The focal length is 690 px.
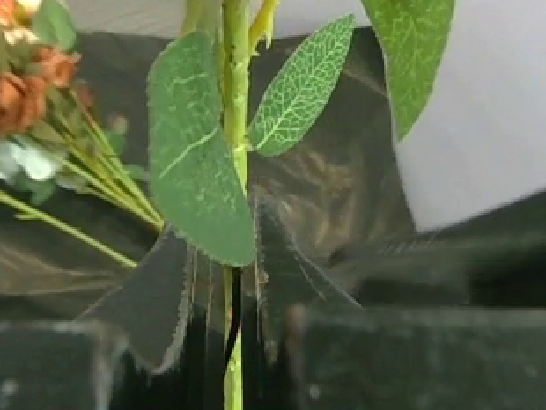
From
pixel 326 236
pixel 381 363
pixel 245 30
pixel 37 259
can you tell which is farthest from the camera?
pixel 326 236

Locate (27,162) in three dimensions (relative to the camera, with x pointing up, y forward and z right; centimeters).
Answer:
(3.5, 55.9, -20.2)

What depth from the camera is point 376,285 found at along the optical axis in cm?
25.4

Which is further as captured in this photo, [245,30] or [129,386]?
[245,30]

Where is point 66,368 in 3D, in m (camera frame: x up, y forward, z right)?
(-0.008, 0.034, -0.010)

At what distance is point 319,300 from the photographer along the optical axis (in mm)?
91

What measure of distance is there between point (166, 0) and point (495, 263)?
0.630 m

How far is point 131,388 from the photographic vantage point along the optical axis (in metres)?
0.043

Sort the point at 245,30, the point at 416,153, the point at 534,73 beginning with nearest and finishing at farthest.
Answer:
the point at 245,30
the point at 534,73
the point at 416,153

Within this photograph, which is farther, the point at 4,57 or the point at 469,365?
the point at 4,57

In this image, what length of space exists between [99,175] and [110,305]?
1.721ft

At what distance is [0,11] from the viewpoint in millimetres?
590

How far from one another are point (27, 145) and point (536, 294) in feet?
1.382

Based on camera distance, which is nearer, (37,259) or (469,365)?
(469,365)

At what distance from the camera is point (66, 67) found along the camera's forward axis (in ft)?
1.820

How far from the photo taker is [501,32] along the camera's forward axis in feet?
2.372

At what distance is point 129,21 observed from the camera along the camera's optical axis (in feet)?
2.434

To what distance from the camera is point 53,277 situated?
58.0cm

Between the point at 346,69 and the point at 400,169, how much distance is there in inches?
5.73

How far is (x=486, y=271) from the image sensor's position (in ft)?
0.861

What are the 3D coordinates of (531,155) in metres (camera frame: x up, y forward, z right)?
(0.055, 0.765, 0.282)

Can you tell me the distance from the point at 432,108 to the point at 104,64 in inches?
14.89

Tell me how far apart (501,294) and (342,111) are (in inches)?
22.33
